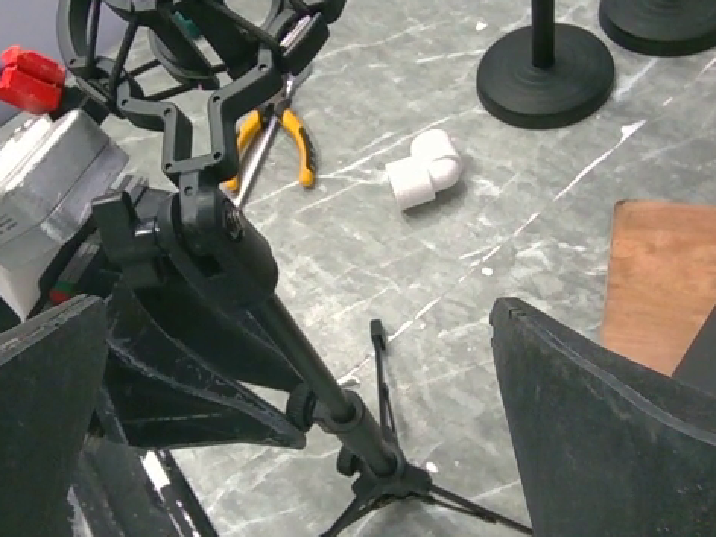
Question: If the robot grabbed the white pipe elbow at x=423, y=175 when it meant to grab the stand pole at x=672, y=0, did it err to the left or right?
Options: right | left
Answer: left

Question: If the white pipe elbow at x=423, y=175 is pushed straight away from the stand pole at x=672, y=0, which way does the white pipe elbow at x=423, y=175 slide in the image, right or left?
Options: left | right
Answer: left

Question: Is a small leftward camera yaw a good way to centre the wooden board at x=677, y=244?
Options: yes | no
Answer: no

Question: If you faced the camera, which of your ears, right or left, would be nearer to the wooden board at x=677, y=244?
Options: right | left
Answer: left

